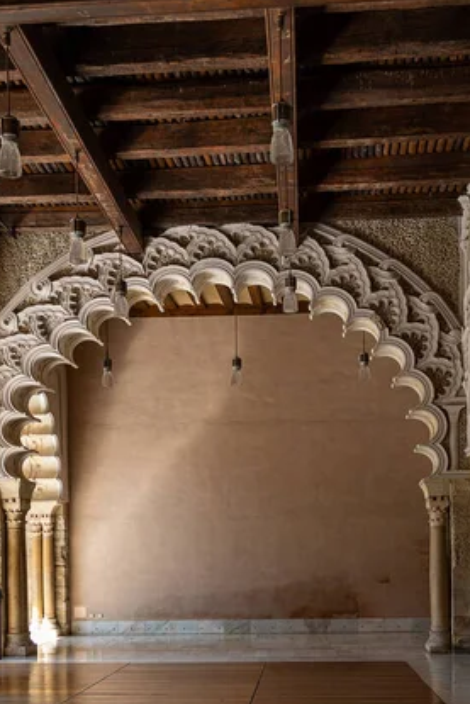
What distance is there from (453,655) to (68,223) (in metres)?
4.94

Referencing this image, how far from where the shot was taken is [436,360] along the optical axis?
11031 mm

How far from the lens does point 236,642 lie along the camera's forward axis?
43.8 feet

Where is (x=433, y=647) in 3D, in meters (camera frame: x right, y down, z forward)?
(1.71, 2.54, 11.03)

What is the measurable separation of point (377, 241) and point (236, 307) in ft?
14.1

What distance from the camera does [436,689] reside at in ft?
26.5

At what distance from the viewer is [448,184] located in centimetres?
1031

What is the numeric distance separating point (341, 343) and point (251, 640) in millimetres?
3751

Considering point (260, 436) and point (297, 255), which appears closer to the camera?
point (297, 255)

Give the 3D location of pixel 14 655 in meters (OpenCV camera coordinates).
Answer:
(-1.92, 2.65, 11.18)

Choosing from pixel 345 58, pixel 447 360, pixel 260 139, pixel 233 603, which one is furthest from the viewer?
pixel 233 603

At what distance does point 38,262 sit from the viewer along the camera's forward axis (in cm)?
1151

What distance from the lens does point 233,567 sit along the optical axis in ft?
49.8

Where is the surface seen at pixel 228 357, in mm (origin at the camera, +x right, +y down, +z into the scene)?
(-81, 61, 15398)

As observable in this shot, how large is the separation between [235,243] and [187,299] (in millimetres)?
3926

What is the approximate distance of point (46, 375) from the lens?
12512mm

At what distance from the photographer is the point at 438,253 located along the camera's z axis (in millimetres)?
11196

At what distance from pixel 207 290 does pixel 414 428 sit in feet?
9.60

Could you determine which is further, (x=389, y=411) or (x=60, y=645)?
(x=389, y=411)

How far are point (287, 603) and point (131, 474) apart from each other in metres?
2.40

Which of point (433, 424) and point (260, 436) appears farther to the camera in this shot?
point (260, 436)

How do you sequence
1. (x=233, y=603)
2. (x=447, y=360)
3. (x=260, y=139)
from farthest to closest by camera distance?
(x=233, y=603)
(x=447, y=360)
(x=260, y=139)

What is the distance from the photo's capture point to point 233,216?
442 inches
